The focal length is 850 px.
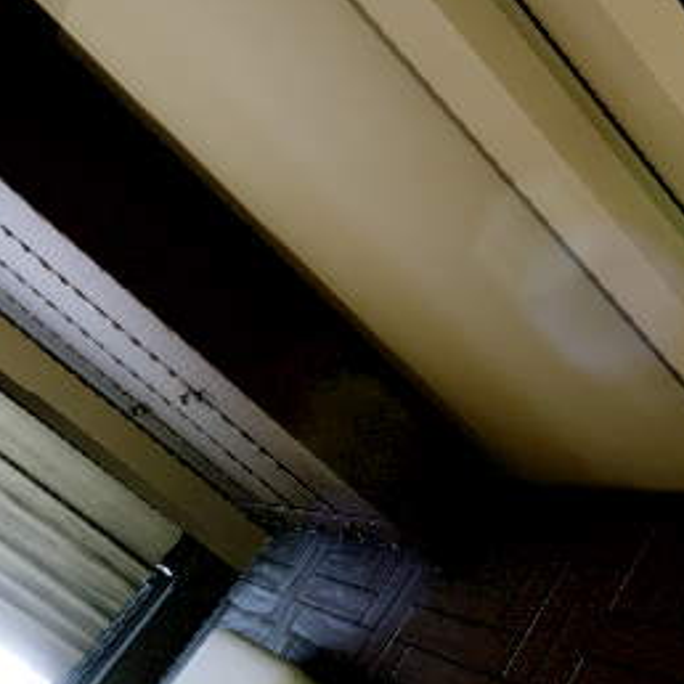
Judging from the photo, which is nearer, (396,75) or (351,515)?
(396,75)

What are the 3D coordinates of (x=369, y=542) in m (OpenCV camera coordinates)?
(0.13, 0.83, 3.48)

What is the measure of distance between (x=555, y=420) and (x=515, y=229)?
84cm

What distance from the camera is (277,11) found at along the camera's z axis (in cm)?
193

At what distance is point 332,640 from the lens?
3449 millimetres

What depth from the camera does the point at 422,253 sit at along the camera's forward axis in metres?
2.31

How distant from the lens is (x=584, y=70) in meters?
1.42

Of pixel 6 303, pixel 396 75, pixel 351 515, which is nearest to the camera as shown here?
pixel 396 75

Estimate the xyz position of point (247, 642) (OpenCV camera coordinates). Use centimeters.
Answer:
(-32, 110, 313)

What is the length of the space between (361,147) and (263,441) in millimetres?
1468

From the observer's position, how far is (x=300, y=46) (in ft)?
6.45

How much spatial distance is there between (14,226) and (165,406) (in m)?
1.13

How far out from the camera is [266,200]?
8.76 ft

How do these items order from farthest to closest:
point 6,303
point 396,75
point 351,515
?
point 6,303
point 351,515
point 396,75

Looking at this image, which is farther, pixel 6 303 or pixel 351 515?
pixel 6 303

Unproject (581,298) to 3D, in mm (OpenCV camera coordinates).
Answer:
(587, -103, 1993)

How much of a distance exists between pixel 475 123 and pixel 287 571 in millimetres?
3254

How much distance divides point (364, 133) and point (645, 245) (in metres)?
0.80

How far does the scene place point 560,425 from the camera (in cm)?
258

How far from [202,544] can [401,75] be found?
352 cm

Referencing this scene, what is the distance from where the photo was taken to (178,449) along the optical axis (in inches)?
179

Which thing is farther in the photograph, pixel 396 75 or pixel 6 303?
pixel 6 303

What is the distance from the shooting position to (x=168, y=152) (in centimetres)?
284
